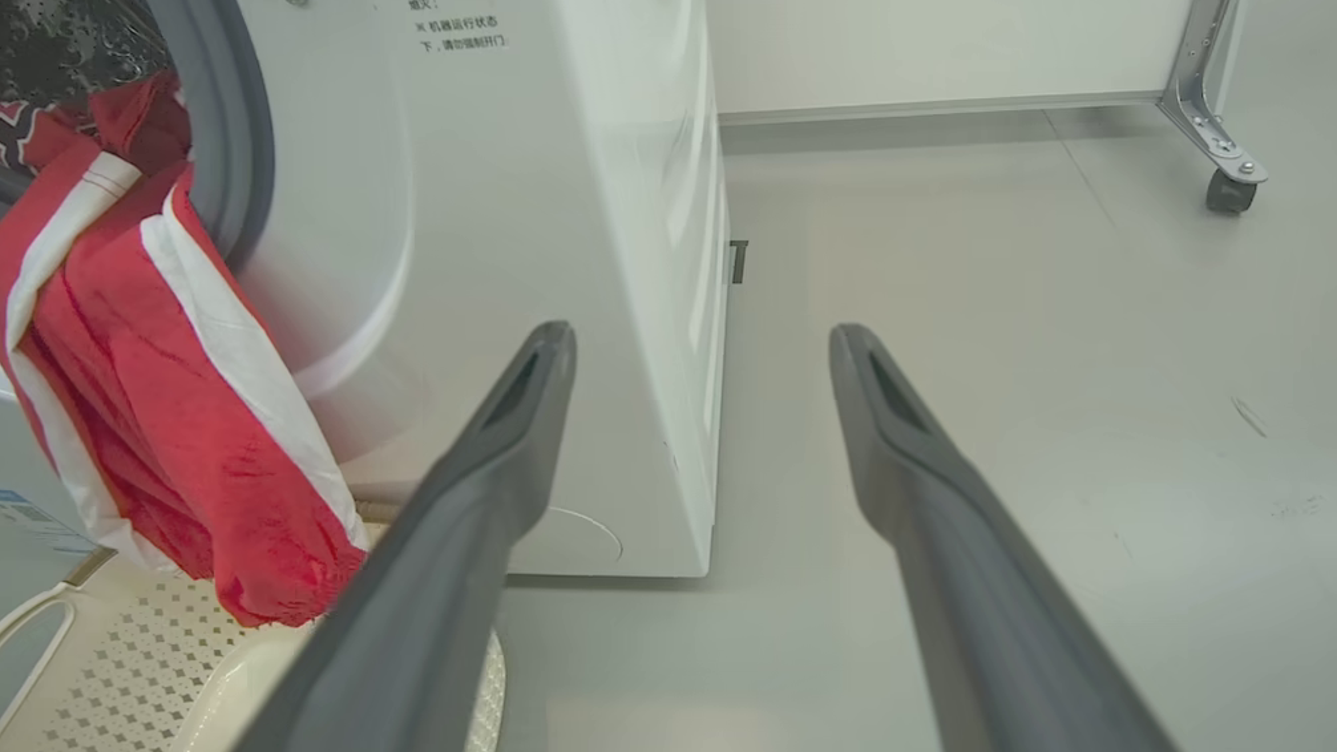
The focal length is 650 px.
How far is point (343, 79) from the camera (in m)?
0.235
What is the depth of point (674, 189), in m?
0.392
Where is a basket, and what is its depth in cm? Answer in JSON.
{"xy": [149, 633], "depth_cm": 43.1}
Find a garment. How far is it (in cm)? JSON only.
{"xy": [178, 433], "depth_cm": 29.5}
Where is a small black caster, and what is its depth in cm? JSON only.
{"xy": [1230, 194], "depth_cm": 70.3}
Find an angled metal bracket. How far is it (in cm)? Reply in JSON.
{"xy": [1183, 101], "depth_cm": 79.4}
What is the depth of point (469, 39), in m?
0.205
